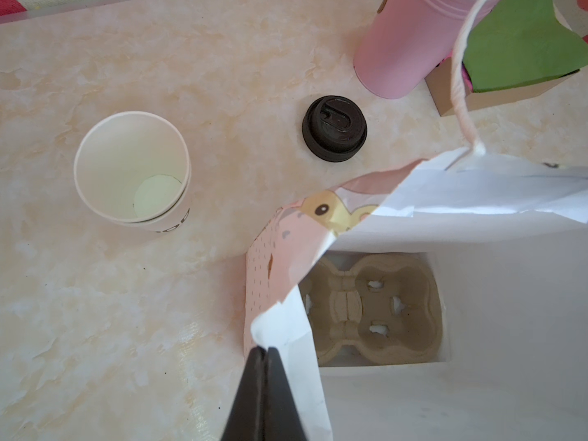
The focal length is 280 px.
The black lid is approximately 9 centimeters in width.
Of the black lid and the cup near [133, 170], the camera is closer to the cup.
